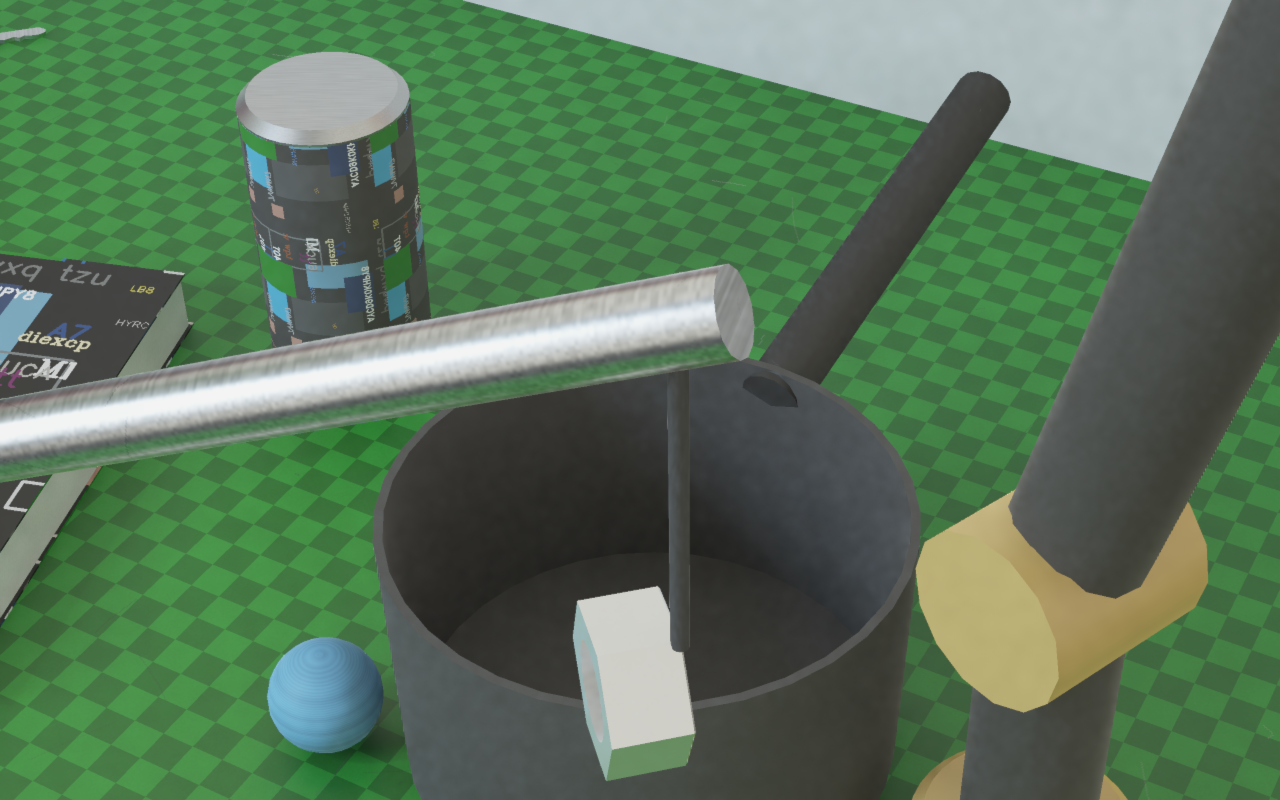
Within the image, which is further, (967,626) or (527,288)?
(527,288)

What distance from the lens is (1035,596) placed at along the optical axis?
0.551 m

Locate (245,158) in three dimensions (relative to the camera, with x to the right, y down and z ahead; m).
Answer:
(-0.150, -0.092, 0.824)

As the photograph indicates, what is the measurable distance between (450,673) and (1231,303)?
0.857 feet

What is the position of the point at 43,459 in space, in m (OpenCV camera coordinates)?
(-0.094, 0.009, 0.342)

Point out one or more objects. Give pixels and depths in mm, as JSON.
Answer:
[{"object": "nut", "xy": [633, 683], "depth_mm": 337}, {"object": "ball", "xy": [325, 695], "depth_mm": 699}]

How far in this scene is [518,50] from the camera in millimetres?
1087

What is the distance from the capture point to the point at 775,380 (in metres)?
0.725

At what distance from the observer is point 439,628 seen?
0.749m

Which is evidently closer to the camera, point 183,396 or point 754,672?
point 183,396

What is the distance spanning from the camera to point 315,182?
809 millimetres

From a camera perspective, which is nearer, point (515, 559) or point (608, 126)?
point (515, 559)

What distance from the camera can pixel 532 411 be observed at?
74.0 cm

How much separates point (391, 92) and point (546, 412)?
15.6 centimetres

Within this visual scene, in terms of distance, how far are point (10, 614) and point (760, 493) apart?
27.3 centimetres

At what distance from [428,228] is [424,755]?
34.4 cm

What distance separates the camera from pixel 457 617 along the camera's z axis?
0.760 m

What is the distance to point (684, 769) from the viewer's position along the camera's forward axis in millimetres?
623
